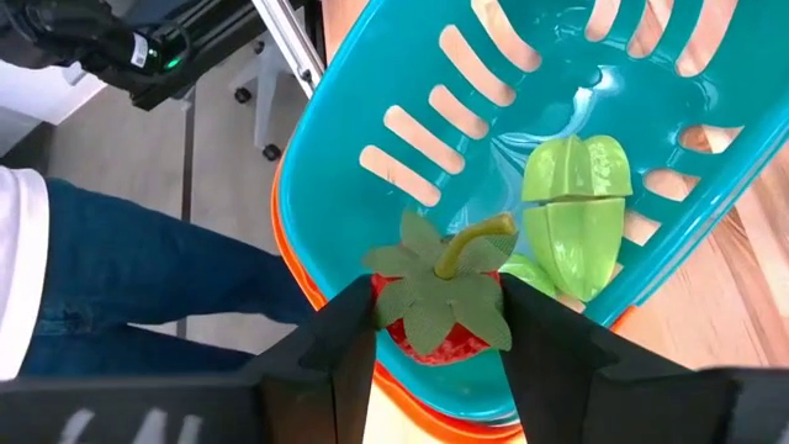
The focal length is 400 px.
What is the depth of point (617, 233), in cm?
17.6
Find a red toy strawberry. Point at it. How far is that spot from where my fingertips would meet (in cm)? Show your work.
Where the fingertips would meet: pixel (440, 291), depth ~ 10.9 cm
Red toy strawberry: pixel (437, 287), depth ~ 9.2 cm
Ahead = object depth - fingertip depth = 9.2 - 10.9 = -1.7 cm
Right of the fingertips ~ -0.2 cm
Down from the fingertips ~ -0.4 cm
Total distance = sqrt(ahead**2 + right**2 + down**2) = sqrt((-1.7)**2 + (-0.2)**2 + (-0.4)**2) = 1.8 cm
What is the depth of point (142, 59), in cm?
45.4
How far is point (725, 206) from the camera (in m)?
0.103
